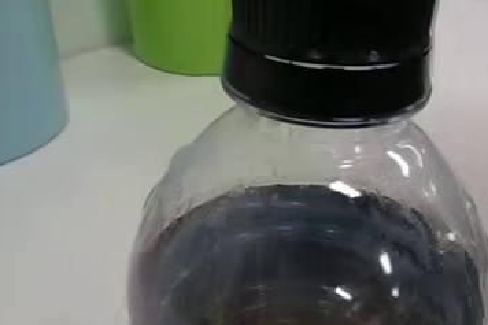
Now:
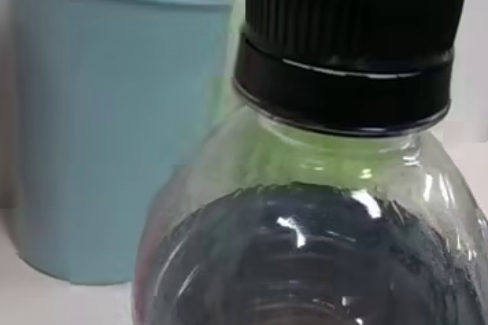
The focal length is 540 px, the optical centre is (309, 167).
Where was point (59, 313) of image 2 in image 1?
out of view
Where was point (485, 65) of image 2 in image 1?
out of view
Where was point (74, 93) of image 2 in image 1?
out of view
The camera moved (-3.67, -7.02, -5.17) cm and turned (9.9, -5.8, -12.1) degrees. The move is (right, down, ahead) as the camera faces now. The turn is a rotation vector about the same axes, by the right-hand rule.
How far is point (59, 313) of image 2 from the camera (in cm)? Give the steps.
In image 1: out of view, so can't triangulate
Depth by eye ≈ 38.2 cm
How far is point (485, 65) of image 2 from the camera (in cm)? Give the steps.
In image 1: out of view, so can't triangulate
Depth by eye ≈ 87.7 cm
